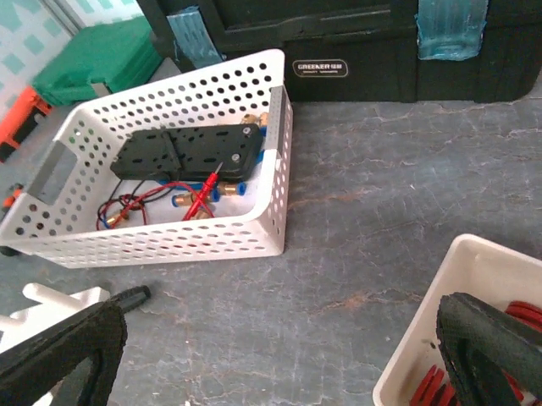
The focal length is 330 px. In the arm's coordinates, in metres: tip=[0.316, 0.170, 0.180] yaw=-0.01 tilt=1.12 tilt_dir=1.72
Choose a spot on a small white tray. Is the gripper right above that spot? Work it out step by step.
Small white tray: at (474, 254)
Spot straight below the gripper: (349, 387)
Gap right in the picture ≈ 0.087 m
Gap up in the picture ≈ 0.058 m
Picture right, in the arm's axes = (cos(yaw), sin(yaw)) = (cos(-0.01), sin(-0.01)) = (1.000, -0.010)
Picture up, in the arm's axes = (-sin(yaw), cos(yaw)) = (0.010, 1.000)
Move = gap right × picture right + gap up × picture up = 0.087 × (1.000, -0.010) + 0.058 × (0.010, 1.000) = (0.088, 0.057) m
Target = tip + move = (0.316, 0.170) + (0.088, 0.057) = (0.404, 0.227) m
Distance to move = √(0.088² + 0.057²) = 0.105 m
Lined up (within 0.02 m)? 0.105 ≥ 0.02, so no
